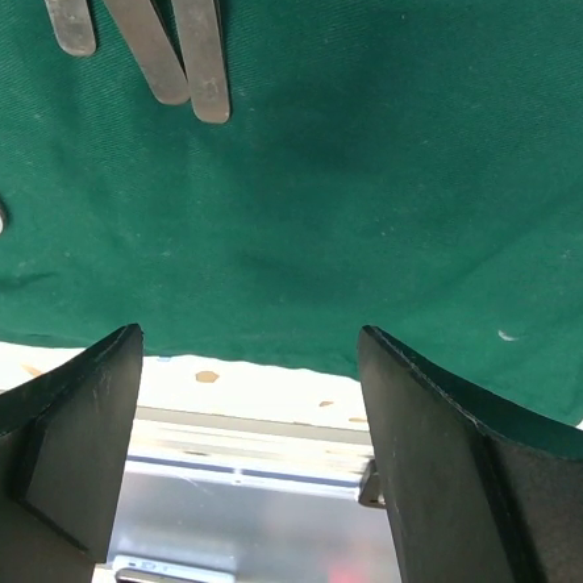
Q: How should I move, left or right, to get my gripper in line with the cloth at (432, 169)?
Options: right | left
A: right
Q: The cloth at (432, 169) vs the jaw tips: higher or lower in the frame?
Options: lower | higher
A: higher
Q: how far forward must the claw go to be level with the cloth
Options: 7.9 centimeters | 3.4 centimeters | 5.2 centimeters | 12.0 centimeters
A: 3.4 centimeters
